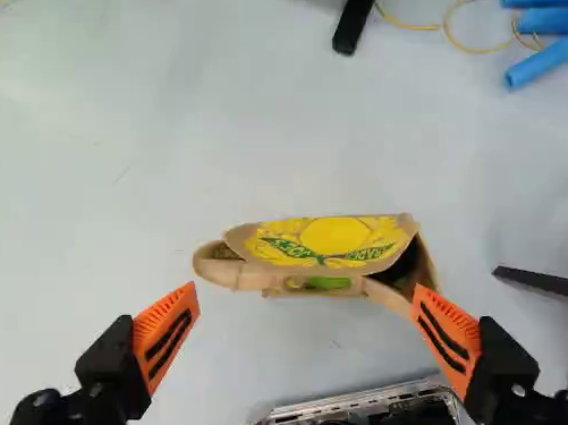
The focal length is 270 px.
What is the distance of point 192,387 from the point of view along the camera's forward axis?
0.806 m

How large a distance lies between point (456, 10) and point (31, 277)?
59.29 inches

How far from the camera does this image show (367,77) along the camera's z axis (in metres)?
0.782

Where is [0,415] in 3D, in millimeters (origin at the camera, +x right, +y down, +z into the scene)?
(-957, 683, 882)

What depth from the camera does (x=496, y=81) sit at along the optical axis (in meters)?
0.729

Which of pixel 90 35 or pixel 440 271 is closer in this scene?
pixel 440 271

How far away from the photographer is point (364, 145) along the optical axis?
30.46 inches

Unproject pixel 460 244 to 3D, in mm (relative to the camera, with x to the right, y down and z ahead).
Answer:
(494, 88, 717)

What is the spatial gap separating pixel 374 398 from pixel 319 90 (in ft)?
2.847

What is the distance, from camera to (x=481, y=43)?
741 millimetres

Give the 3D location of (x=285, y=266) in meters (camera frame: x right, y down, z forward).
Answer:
(0.003, 0.105, 0.518)

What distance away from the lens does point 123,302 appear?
2.784 feet

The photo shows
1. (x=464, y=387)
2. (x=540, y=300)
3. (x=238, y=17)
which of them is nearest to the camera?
(x=464, y=387)

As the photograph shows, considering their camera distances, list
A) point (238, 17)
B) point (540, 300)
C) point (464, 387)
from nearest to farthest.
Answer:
point (464, 387) → point (540, 300) → point (238, 17)

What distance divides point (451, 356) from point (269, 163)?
748 millimetres

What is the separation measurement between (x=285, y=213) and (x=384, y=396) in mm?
567

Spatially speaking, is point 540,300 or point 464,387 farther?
point 540,300

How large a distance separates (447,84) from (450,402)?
848 millimetres

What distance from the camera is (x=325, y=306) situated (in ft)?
2.515

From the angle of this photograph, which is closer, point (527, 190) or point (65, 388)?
point (527, 190)

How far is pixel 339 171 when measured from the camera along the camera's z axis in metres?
0.780

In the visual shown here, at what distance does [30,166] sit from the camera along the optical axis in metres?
0.918

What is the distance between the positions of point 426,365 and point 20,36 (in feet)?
5.355
